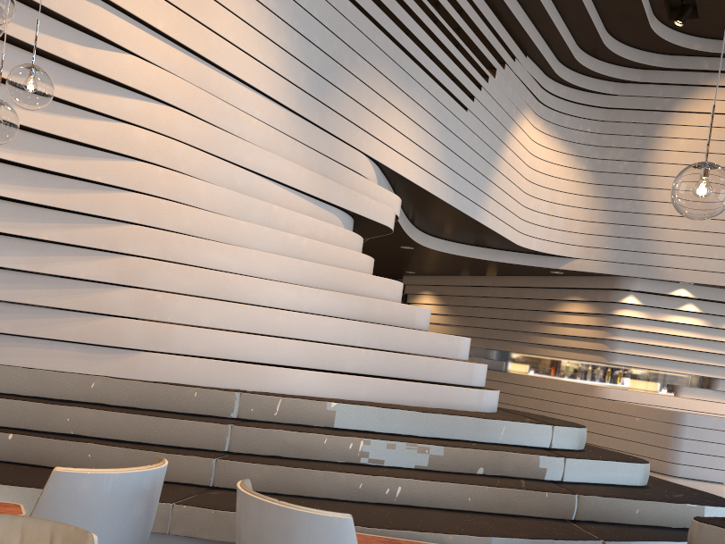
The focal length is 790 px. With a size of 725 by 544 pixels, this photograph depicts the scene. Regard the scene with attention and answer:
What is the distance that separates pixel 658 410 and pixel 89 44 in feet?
31.0

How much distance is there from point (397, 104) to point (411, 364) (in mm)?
2821

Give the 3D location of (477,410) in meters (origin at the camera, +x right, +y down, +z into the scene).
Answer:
(0.82, 0.99, 5.58)

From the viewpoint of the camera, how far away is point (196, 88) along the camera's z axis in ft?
16.0

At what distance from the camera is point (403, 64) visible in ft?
24.1

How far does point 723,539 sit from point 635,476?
6.59ft

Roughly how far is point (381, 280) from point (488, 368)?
8.62 m

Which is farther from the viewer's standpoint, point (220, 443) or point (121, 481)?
point (220, 443)

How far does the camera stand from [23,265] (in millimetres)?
4297

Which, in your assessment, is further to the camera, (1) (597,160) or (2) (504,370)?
(2) (504,370)

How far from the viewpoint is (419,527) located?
13.3 feet

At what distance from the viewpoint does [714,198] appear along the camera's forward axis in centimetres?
230

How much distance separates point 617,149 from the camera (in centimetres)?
1152

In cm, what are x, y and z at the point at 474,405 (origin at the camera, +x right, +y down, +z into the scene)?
(80, 95, 557)

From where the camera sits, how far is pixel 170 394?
455cm

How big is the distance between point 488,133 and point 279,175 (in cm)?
448

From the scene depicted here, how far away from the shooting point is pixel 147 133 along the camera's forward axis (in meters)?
4.58

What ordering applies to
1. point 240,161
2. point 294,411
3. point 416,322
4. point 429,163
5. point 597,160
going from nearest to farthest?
point 294,411 → point 240,161 → point 416,322 → point 429,163 → point 597,160

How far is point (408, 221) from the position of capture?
9996 mm

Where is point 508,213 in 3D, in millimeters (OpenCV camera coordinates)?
(1899, -754, 10450)

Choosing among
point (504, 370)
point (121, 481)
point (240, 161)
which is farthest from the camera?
point (504, 370)

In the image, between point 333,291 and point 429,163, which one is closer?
point 333,291

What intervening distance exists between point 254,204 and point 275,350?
1.03 m
